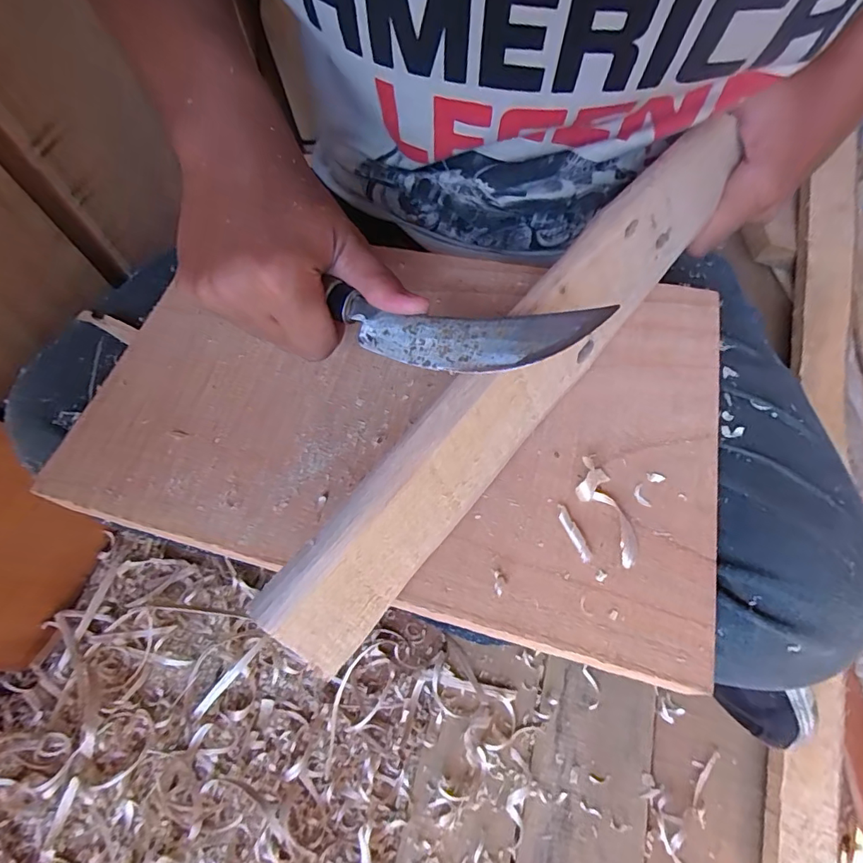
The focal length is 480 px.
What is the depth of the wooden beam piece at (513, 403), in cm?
22.4
